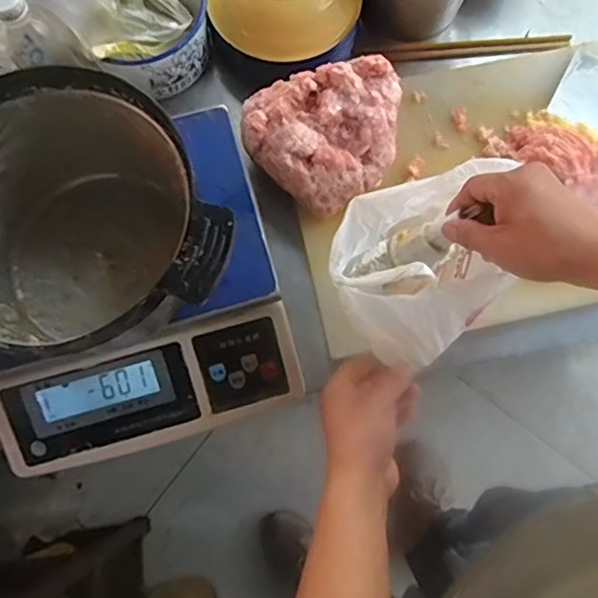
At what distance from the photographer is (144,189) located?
602mm

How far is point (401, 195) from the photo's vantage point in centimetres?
52.9

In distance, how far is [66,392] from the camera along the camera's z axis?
600 mm

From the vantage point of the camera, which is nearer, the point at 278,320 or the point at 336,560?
the point at 336,560

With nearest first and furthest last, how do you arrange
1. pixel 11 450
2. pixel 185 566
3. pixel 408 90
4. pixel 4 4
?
pixel 4 4 < pixel 11 450 < pixel 408 90 < pixel 185 566

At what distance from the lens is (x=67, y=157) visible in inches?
23.15

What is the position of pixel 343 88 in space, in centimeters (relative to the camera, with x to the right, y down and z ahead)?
(4.8, -23.3, 63.3)

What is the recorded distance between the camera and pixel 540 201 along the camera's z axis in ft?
1.414

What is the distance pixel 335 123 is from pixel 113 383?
1.178ft

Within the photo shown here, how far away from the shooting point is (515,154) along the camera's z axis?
69.4cm

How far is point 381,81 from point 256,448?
36.81 inches

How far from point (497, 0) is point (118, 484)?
1.179 meters

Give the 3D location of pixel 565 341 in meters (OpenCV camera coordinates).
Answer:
(0.298, 0.043, 0.682)

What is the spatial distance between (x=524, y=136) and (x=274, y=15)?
333 millimetres

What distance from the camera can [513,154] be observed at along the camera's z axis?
69.8 centimetres

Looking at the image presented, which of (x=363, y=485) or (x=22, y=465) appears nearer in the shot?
(x=363, y=485)

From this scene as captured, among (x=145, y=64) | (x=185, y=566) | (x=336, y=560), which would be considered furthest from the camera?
(x=185, y=566)

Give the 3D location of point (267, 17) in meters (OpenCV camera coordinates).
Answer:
(-0.038, -0.340, 0.682)

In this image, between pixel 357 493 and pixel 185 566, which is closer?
pixel 357 493

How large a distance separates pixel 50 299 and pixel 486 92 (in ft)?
1.878

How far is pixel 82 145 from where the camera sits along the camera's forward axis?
58.6cm

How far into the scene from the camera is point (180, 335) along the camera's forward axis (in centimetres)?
59.9

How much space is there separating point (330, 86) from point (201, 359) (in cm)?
32.8
